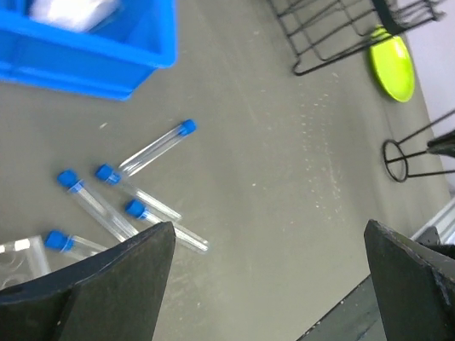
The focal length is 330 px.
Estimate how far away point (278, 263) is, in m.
0.392
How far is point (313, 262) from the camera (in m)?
0.432
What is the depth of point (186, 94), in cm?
34.3
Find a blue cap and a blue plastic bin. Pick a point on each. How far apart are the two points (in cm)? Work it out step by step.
Blue cap: at (58, 241), depth ~ 24.3 cm
Blue plastic bin: at (105, 62), depth ~ 23.4 cm
Difference in the image plane ~ 13.4 cm
Depth difference = 24.3 - 23.4 = 0.9 cm
Total distance = sqrt(difference in the image plane**2 + depth difference**2) = sqrt(13.4**2 + 0.9**2) = 13.4 cm
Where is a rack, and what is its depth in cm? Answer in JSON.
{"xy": [328, 22], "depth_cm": 53.2}
